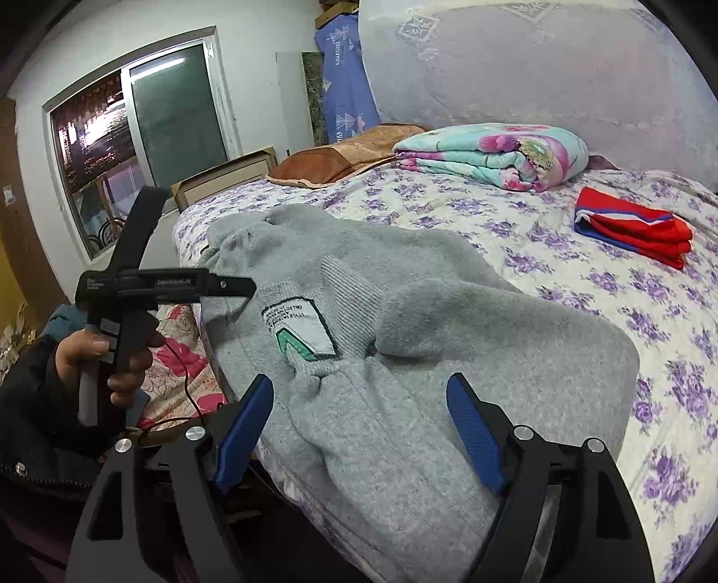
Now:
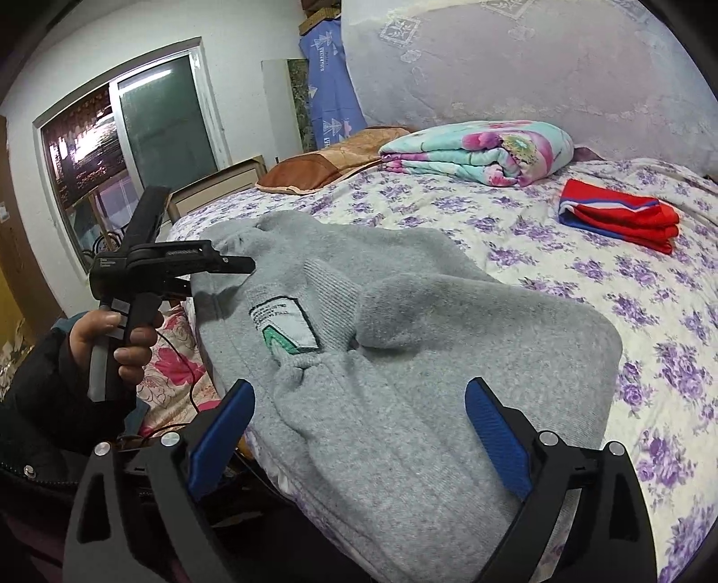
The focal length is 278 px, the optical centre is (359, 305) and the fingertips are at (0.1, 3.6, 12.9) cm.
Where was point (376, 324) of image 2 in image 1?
[398, 331]
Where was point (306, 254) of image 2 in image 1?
[320, 251]
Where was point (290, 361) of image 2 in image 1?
[307, 369]
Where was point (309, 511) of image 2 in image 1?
[316, 519]
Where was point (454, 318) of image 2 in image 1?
[479, 328]
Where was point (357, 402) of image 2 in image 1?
[380, 416]
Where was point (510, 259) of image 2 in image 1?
[527, 266]
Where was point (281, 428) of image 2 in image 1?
[292, 435]
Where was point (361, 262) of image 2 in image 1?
[377, 262]
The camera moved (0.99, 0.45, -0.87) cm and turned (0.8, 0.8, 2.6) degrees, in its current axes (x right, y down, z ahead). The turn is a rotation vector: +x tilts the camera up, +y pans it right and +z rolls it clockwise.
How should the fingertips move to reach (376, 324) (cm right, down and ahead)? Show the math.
Match in image 1: (398, 331)
Lens distortion: small
Corrected for the turn = (398, 331) rotated by (-0.8, -0.8, -2.6) degrees = (395, 333)
Shift in x = 395 - 376 = 19 px
Pixels from centre = 395 - 359 = 36 px
Depth = (focal length * move right - pixels from centre * move ahead) / shift = (278 * 0.99 - 36 * (-0.87)) / 19 = (275.22 - (-31.32)) / 19 = 306.54 / 19 = 16.1 cm
Right of the camera = (x - centre x) * depth / focal length = (376 - 359) * 16.1 / 278 = 1.0 cm
Down from the camera = (y - centre y) * depth / focal length = (324 - 305) * 16.1 / 278 = 1.1 cm
Offset = (right, down, depth) - fingertips = (1.0, 1.1, 16.1) - (0.1, 3.6, 12.9) = (0.9, -2.5, 3.2) cm
Would closing now pinch that exact spot? no
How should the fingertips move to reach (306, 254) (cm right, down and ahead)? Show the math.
Match in image 1: (320, 251)
Lens distortion: small
Corrected for the turn = (320, 251) rotated by (-0.8, -0.8, -2.6) degrees = (314, 257)
Shift in x = 314 - 306 = 8 px, too small to triangulate
Depth ≈ 27.2 cm
Right of the camera ≈ -5.4 cm
Down from the camera ≈ -5.1 cm
Offset = (right, down, depth) - fingertips = (-5.4, -5.1, 27.2) - (0.1, 3.6, 12.9) = (-5.5, -8.7, 14.3) cm
Would closing now pinch that exact spot? no
